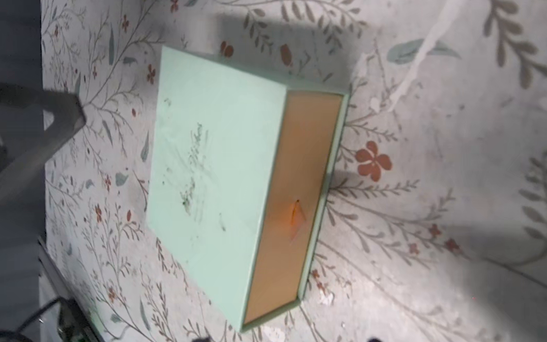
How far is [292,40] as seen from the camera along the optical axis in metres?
0.154

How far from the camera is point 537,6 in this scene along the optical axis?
0.088 meters

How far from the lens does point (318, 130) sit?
128 millimetres

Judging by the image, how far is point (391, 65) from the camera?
120 mm

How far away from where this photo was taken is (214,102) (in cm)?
13.8

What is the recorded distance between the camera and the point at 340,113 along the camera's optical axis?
0.134 m

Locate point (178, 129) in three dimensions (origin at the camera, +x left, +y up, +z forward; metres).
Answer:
(0.042, 0.018, 0.159)

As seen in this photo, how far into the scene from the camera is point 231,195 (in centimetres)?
13.5

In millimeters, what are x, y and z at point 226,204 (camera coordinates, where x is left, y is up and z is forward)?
(18, -12, 137)

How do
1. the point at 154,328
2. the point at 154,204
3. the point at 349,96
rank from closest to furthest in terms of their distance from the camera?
the point at 349,96, the point at 154,204, the point at 154,328

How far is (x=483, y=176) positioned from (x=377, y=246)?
4.4 centimetres

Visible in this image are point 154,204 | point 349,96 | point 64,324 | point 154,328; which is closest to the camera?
point 349,96

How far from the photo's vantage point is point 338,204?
14.2 cm

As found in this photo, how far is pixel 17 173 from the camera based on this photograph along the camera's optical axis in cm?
18.4

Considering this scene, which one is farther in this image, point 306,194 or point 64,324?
point 64,324

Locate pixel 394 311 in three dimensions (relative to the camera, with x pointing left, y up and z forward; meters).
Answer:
(-0.045, -0.048, 0.127)

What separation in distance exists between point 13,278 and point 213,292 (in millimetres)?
635

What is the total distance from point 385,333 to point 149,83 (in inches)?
8.72

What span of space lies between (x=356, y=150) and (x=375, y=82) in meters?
0.025

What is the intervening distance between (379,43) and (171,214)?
0.117 m

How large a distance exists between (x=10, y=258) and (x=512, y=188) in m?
0.731

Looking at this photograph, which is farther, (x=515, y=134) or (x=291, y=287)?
(x=291, y=287)

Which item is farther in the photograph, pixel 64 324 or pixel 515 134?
pixel 64 324
